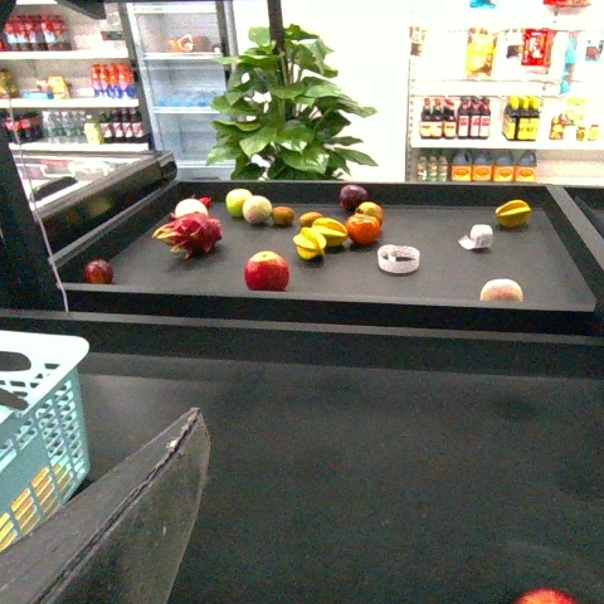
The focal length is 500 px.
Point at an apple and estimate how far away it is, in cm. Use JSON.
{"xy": [266, 271], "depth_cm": 106.3}
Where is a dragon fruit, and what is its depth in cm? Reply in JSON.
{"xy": [193, 233], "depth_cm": 123.1}
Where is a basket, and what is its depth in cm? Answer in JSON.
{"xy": [23, 459], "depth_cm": 50.5}
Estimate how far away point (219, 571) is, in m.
0.54
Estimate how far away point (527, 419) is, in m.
0.73
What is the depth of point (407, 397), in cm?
77.6
